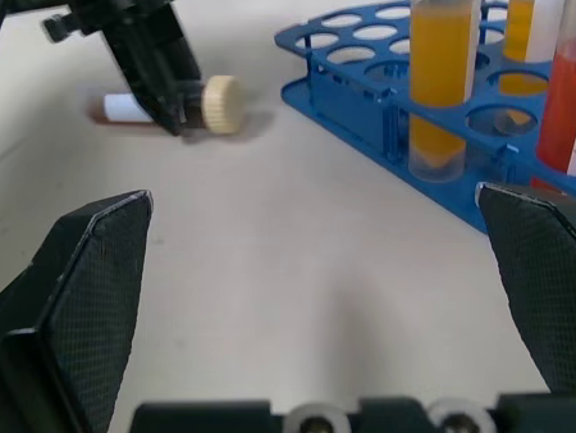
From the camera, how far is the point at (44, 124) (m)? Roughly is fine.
The point at (44, 124) sits about 0.36 metres away.
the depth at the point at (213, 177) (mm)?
Estimated at 280 millimetres.
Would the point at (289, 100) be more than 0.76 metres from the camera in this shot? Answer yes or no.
No
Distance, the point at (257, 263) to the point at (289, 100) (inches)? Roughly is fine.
Estimated: 6 inches.
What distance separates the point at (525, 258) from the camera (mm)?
86 millimetres or so.
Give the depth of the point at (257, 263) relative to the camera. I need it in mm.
That's 224 millimetres.
